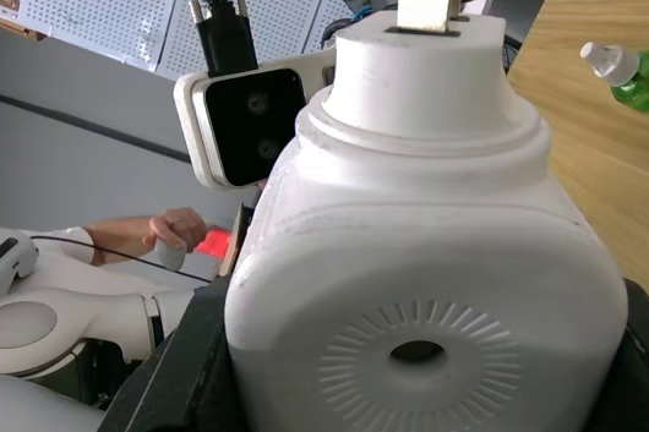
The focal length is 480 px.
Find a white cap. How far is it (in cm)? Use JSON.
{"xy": [614, 63], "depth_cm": 36.3}
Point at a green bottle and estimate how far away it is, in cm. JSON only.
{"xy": [644, 78], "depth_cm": 36.9}
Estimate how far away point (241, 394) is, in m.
0.073
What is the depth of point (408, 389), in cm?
7.4
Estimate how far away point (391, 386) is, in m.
0.073
